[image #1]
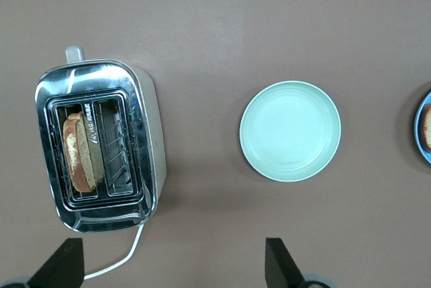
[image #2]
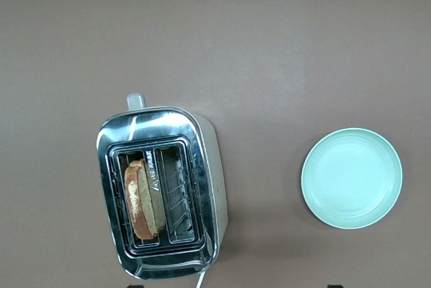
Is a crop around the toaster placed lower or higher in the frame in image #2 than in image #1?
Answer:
lower
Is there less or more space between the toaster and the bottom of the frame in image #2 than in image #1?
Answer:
less
